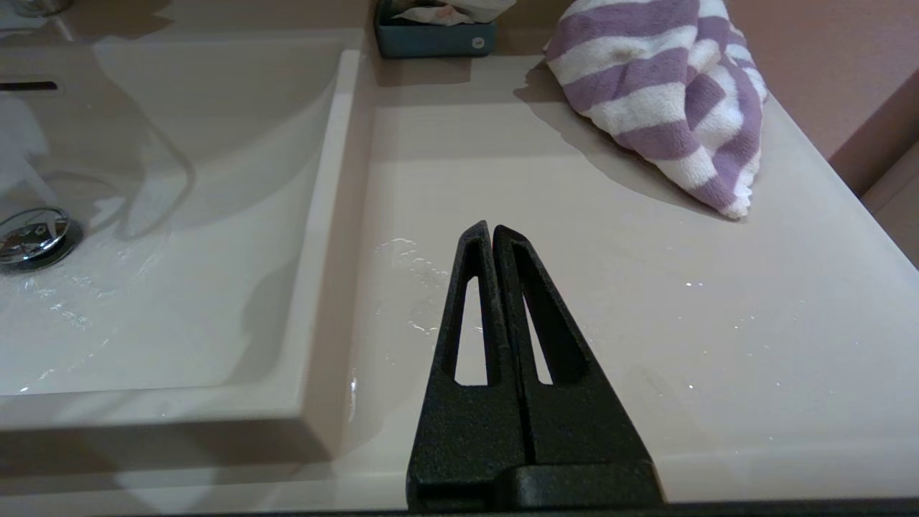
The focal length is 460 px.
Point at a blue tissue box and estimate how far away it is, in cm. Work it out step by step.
Location: (406, 38)
Edge pixels: (375, 29), (495, 29)
Apparent size = 495 - 375 = 120 px
Physical size ≈ 11.0 cm
Distance from the camera = focal length · physical size / apparent size = 460 · 11.0 / 120 = 42.2 cm
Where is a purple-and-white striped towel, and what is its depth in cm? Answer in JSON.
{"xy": [649, 59], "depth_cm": 32.5}
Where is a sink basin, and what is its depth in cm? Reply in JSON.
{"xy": [176, 133], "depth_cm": 40.7}
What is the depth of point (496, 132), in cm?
39.2
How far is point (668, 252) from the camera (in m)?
0.310
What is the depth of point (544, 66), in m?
0.449
